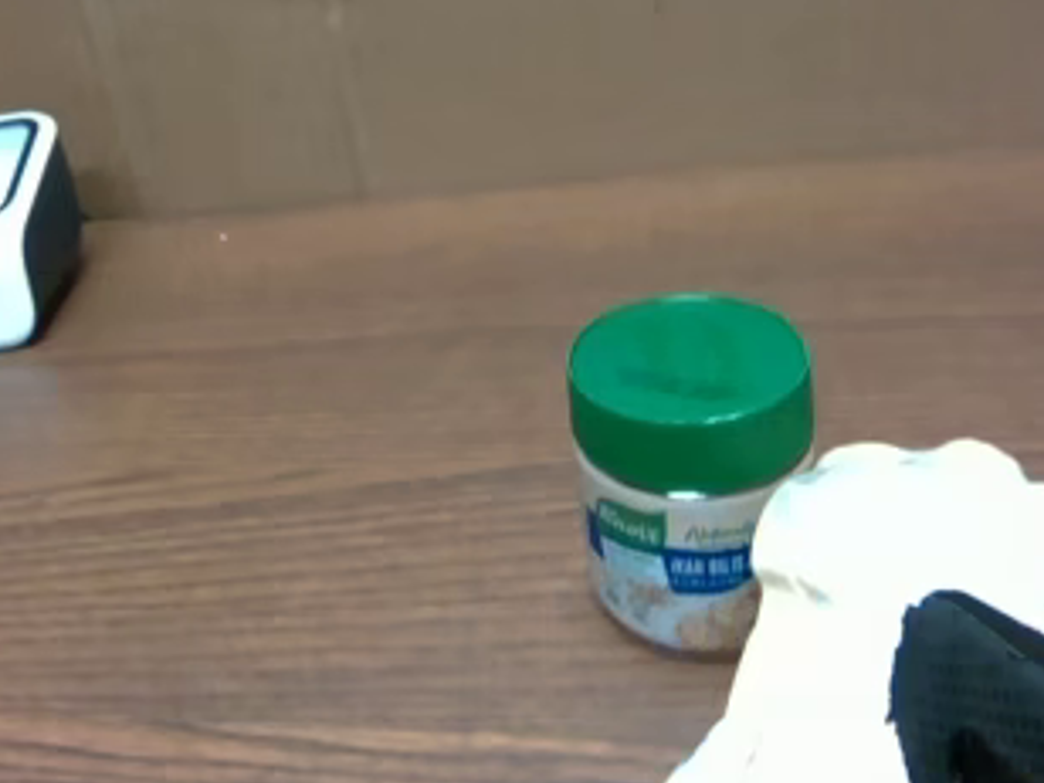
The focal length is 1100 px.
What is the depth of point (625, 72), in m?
0.601
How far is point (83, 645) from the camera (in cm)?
36.4
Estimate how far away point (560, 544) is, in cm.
36.7
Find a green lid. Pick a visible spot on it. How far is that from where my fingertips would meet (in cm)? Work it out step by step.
Where the fingertips would meet: at (371, 643), depth: about 9.5 cm
Green lid: at (689, 360), depth: about 30.4 cm
Forward = object depth - fingertip depth = 30.4 - 9.5 = 20.9 cm
Right of the fingertips: about 8.8 cm
Down from the fingertips: about -0.1 cm
Straight-line distance = sqrt(forward^2 + right^2 + down^2) = sqrt(20.9^2 + 8.8^2 + (-0.1)^2) = 22.7 cm
